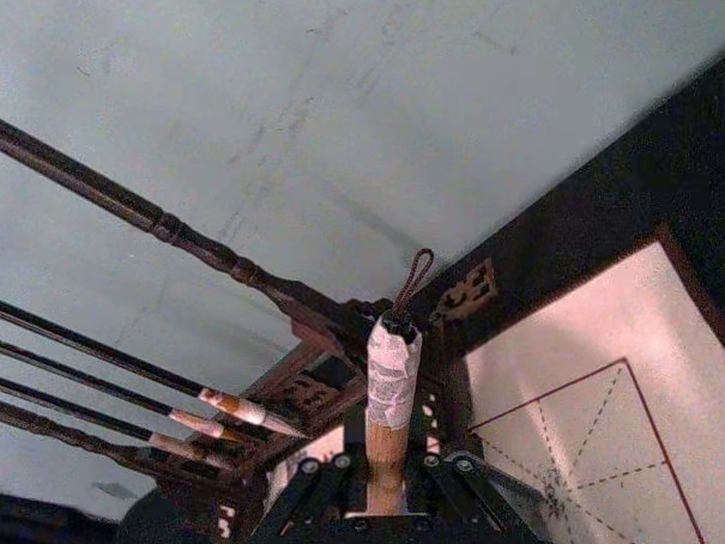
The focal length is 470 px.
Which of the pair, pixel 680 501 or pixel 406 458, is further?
pixel 680 501

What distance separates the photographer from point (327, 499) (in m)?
0.131

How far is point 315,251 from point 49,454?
616 millimetres

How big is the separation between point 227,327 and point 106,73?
257 millimetres

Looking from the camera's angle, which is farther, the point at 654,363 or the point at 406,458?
the point at 654,363

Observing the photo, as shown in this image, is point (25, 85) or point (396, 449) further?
point (25, 85)

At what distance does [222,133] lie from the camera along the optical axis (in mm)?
319

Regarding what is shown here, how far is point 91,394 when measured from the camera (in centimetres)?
57.8

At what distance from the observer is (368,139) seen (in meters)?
0.319

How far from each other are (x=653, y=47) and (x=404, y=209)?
0.183 meters

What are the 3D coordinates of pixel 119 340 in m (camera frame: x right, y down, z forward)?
(-0.257, 0.073, 0.496)

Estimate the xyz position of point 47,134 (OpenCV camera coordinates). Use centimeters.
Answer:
(-21.8, -9.5, 32.2)

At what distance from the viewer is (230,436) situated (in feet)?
1.097

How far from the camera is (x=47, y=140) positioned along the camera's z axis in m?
0.325

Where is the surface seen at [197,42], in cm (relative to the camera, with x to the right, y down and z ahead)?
(-9.8, -13.6, 27.6)

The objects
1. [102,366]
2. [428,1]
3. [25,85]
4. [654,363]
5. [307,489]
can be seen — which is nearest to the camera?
[307,489]

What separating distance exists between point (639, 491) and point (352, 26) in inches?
10.67

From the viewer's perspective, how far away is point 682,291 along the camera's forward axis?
21.7 cm

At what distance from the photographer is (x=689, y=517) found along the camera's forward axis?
0.582 ft

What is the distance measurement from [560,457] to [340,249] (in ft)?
0.743

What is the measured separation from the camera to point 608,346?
0.774 feet

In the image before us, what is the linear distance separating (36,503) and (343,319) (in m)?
0.920

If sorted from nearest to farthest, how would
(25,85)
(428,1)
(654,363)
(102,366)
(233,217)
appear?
(654,363) < (428,1) < (25,85) < (233,217) < (102,366)
